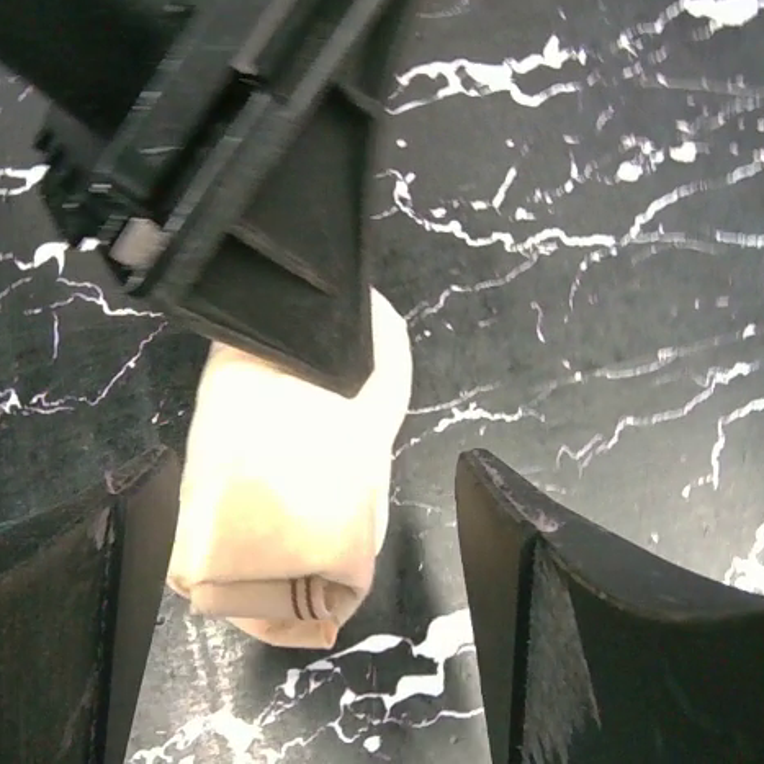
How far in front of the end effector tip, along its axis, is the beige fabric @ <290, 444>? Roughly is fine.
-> 2 centimeters
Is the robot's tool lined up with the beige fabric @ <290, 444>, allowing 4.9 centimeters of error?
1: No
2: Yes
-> 2
